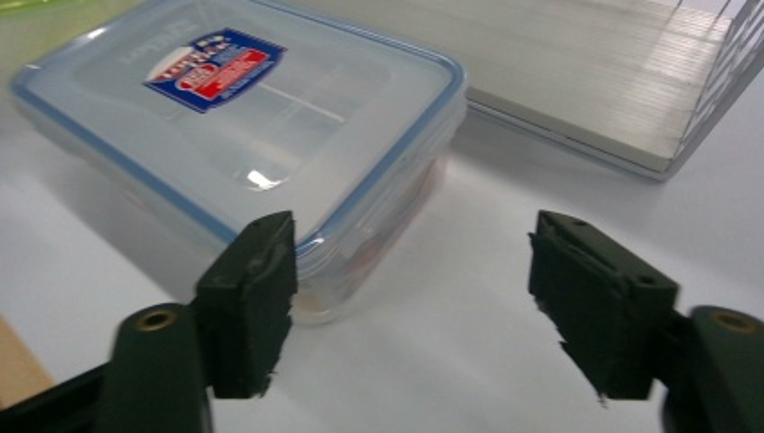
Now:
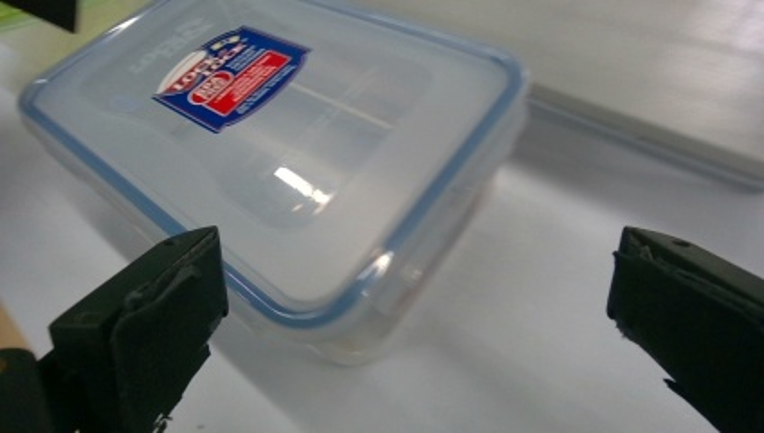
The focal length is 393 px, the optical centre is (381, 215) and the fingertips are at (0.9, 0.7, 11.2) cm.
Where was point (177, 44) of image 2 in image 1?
[165, 40]
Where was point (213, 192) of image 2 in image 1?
[199, 161]
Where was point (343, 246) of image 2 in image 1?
[308, 205]
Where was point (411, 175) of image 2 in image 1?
[366, 152]
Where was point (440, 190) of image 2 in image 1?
[391, 161]
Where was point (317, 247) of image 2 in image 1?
[287, 206]
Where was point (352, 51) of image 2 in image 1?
[322, 52]
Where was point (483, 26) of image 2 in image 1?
[439, 41]
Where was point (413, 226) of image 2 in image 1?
[367, 189]
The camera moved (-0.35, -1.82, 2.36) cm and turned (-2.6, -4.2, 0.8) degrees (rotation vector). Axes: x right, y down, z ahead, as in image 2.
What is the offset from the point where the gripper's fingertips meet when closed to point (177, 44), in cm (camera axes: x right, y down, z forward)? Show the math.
Match in image 1: (165, 40)
Lens distortion: small
Corrected for the turn = (165, 40) rotated by (2.6, 4.2, -0.8) degrees = (195, 28)
Disparity in x = 195 − 177 = 18 px
Pixels from centre = 195 − 381 = -186 px
Depth = (focal length × move right − pixels from centre × move ahead) / disparity = (393 × (-0.35) − (-186) × 2.36) / 18 = (-137.55 − (-438.96)) / 18 = 301.41 / 18 = 16.7 cm
Right of the camera = (x − centre x) × depth / focal length = (177 − 381) × 16.7 / 393 = -8.7 cm
Down from the camera = (y − centre y) × depth / focal length = (44 − 215) × 16.7 / 393 = -7.3 cm
Offset = (right, down, depth) − fingertips = (-8.7, -7.3, 16.7) − (0.9, 0.7, 11.2) = (-9.6, -8.0, 5.5) cm
Is that point where the fingertips would close? no
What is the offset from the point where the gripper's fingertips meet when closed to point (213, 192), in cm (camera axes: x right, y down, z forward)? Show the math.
Match in image 1: (199, 161)
Lens distortion: small
Corrected for the turn = (199, 161) rotated by (2.6, 4.2, -0.8) degrees = (231, 147)
Disparity in y = 147 − 192 = -45 px
Pixels from centre = 147 − 215 = -68 px
Depth = (focal length × move down − pixels from centre × move ahead) / disparity = (393 × (-1.82) − (-68) × 2.36) / (-45) = (-715.26 − (-160.48)) / (-45) = -554.78 / (-45) = 12.3 cm
Right of the camera = (x − centre x) × depth / focal length = (213 − 381) × 12.3 / 393 = -5.3 cm
Down from the camera = (y − centre y) × depth / focal length = (192 − 215) × 12.3 / 393 = -0.7 cm
Offset = (right, down, depth) − fingertips = (-5.3, -0.7, 12.3) − (0.9, 0.7, 11.2) = (-6.2, -1.4, 1.1) cm
Is that point where the fingertips would close? no
